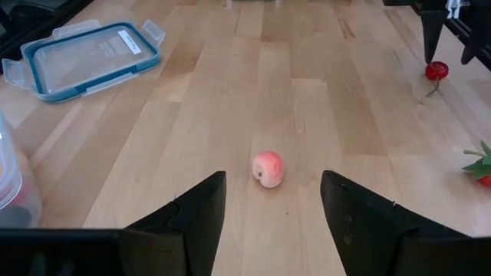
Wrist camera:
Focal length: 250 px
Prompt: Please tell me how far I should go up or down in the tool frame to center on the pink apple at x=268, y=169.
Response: 0.043 m down

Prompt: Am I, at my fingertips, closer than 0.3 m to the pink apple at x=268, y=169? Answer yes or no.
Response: yes

